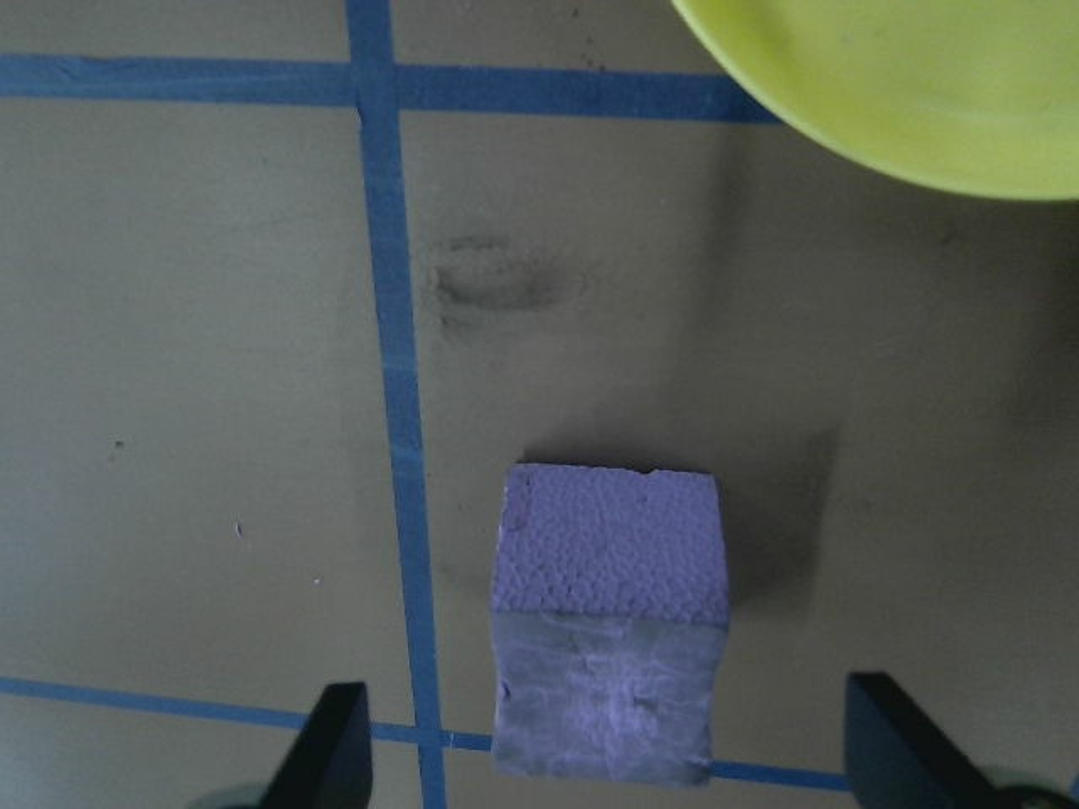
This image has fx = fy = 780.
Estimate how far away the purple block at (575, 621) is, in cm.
17.8
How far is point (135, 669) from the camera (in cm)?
30.2
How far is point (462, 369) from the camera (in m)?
0.216
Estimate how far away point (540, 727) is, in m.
0.198
